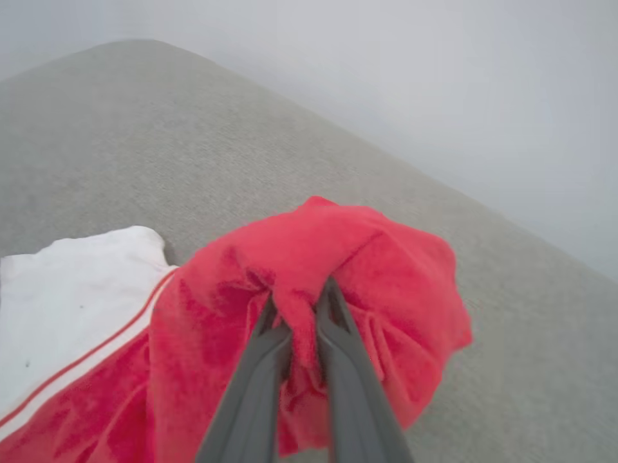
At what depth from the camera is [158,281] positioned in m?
0.222

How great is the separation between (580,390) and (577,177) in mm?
303

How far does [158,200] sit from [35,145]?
0.566 feet

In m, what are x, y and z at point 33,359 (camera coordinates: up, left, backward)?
(-0.086, 0.184, -0.197)

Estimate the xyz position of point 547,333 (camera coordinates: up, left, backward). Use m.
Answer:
(-0.082, -0.192, -0.256)

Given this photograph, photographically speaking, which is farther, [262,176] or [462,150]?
[462,150]

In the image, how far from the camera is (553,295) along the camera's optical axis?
282 mm

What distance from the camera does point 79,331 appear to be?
0.203m

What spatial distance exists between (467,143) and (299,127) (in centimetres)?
26.1

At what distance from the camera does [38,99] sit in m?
0.374

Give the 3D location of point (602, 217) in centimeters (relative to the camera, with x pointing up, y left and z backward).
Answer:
(1.9, -39.5, -42.5)

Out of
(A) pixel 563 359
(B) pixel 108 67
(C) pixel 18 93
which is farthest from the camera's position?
(B) pixel 108 67

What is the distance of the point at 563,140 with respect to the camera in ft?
1.308

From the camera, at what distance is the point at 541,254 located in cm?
31.5

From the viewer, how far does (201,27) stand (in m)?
0.646

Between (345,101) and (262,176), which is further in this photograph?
(345,101)

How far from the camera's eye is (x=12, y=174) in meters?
0.296

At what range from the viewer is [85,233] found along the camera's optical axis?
26.2 centimetres

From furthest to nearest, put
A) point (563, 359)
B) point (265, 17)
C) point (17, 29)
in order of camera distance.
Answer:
point (17, 29)
point (265, 17)
point (563, 359)

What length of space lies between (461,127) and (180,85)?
398mm

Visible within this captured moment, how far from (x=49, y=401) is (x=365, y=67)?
1.745ft

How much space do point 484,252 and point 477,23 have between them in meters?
0.280

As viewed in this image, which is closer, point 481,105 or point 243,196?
point 243,196
